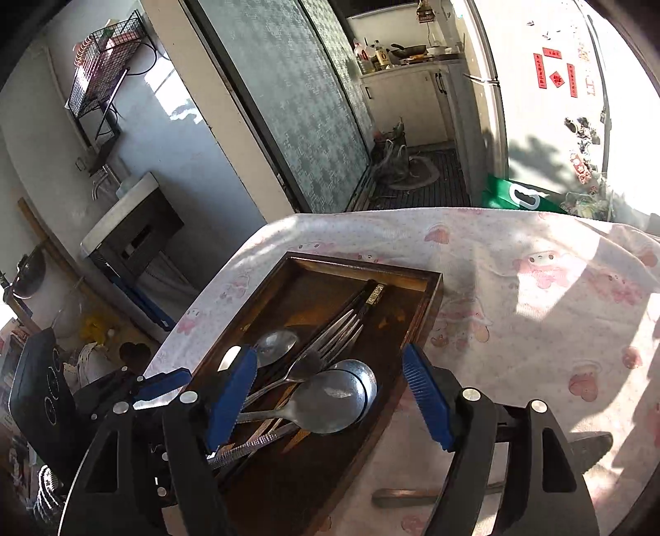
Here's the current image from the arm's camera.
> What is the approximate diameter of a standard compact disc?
About 12 centimetres
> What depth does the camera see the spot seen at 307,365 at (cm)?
It's about 17.4 centimetres away.
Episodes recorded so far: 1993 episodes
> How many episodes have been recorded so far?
A total of 1993 episodes have been recorded so far.
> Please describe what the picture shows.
The picture shows a black gripper with blue pads above a table with a pink and white patterned cloth, on which a brown wooden tray holds metal cutlery, with a kitchen area visible in the background.
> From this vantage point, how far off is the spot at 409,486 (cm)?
Roughly 11.1 centimetres from the viewpoint.
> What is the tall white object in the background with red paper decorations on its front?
A refrigerator
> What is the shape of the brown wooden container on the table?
The container is rectangular.
